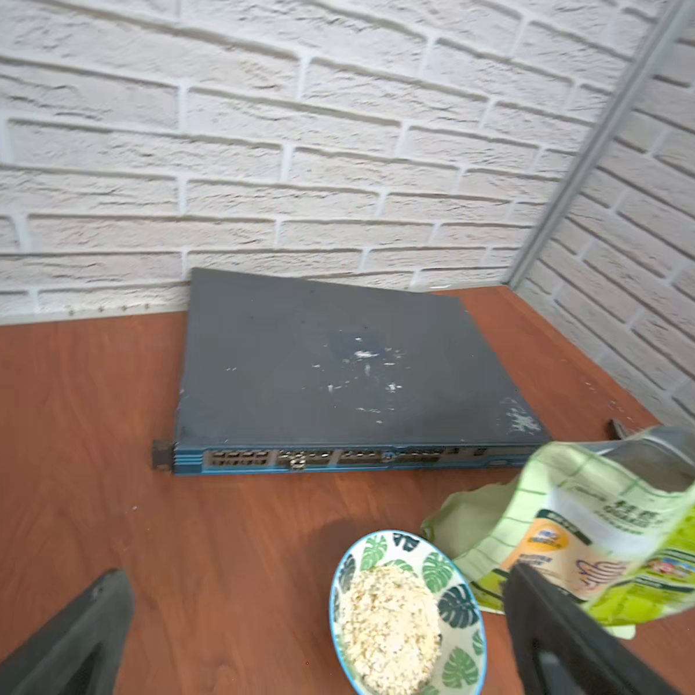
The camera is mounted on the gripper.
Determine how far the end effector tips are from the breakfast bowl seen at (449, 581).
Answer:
About 27.9 cm
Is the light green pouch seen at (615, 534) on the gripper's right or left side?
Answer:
Right
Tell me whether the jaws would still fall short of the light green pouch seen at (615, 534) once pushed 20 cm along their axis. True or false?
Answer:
False
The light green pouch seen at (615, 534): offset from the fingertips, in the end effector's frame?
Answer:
18.9 cm to the right; 11.9 cm down; 11.3 cm forward
